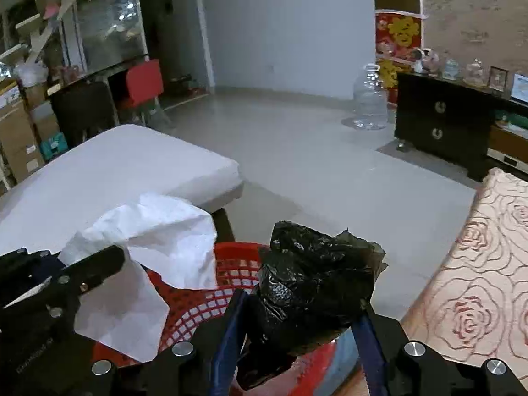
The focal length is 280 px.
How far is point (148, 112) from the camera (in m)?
2.29
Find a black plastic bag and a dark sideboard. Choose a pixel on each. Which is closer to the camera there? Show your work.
Black plastic bag: pixel (315, 278), depth ≈ 9.9 cm
Dark sideboard: pixel (448, 119), depth ≈ 114.9 cm
Comparison: 9.9 < 114.9
Closer: black plastic bag
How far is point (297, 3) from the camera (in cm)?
179.9
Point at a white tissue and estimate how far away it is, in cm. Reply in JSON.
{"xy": [167, 235], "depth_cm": 18.1}
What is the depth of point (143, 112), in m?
2.22
